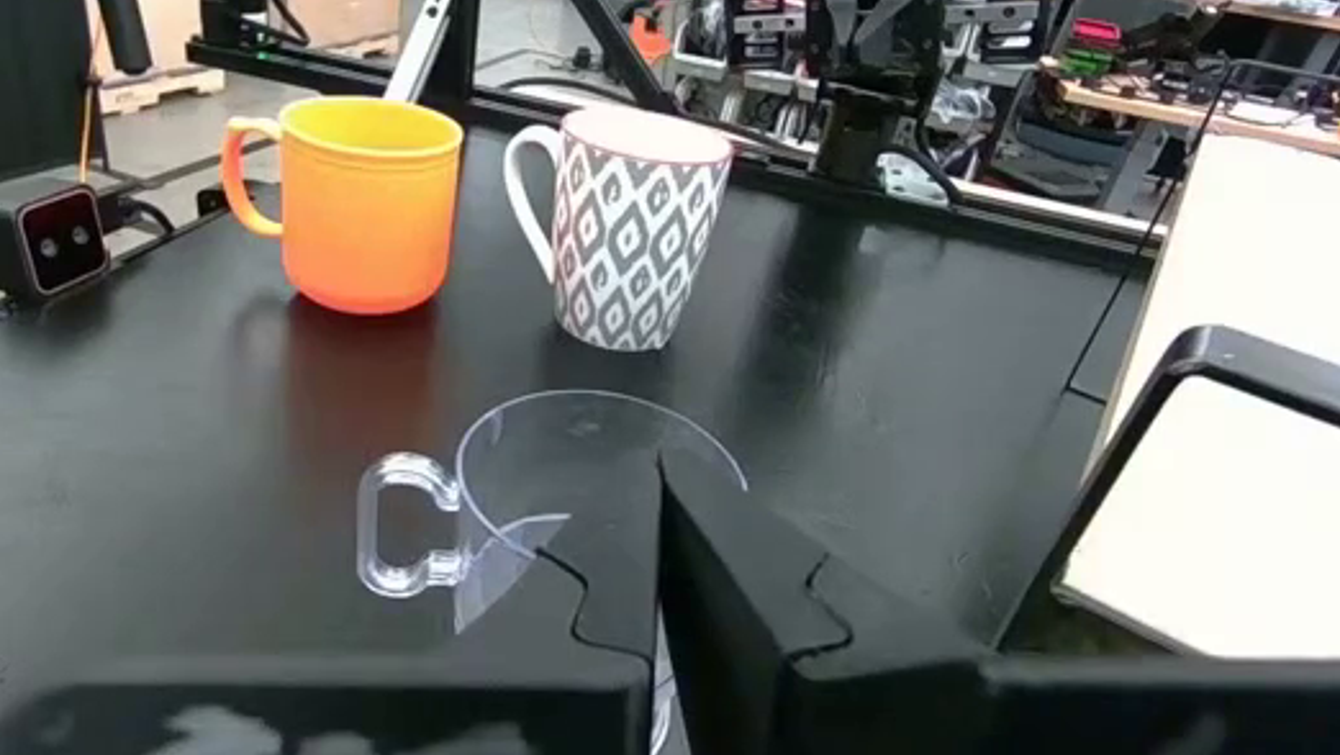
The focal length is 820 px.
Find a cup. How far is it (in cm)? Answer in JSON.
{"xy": [645, 160], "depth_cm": 36.3}
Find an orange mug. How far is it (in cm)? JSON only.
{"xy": [394, 186], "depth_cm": 37.1}
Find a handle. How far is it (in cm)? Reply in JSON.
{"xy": [542, 134], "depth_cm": 40.4}
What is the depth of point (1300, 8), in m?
2.77
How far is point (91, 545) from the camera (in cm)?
26.2
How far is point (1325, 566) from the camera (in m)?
0.14
